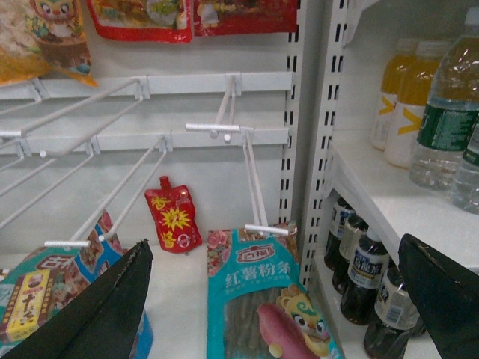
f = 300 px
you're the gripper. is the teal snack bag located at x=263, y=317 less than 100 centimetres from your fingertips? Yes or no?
yes
